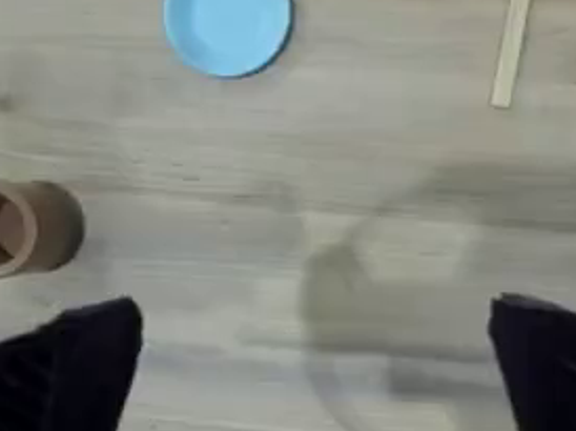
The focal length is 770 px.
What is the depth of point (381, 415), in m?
0.495
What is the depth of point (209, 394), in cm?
50.1
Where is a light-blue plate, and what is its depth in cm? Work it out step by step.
Position in the image: (228, 1)
Edges: (165, 12), (291, 12)
Size in pixels = 291 - 165 = 126 px
True size: about 7.9 cm
Distance from the camera = focal length * true size / size in pixels = 770 * 7.9 / 126 = 48.3 cm
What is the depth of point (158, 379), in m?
0.503
